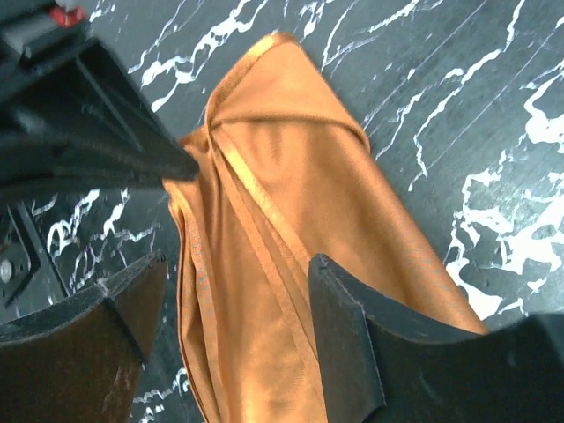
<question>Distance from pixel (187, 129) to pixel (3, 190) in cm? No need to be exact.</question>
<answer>15 centimetres</answer>
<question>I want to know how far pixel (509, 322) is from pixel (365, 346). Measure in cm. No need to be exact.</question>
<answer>13 centimetres</answer>
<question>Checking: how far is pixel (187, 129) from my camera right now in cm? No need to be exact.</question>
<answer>27 centimetres</answer>
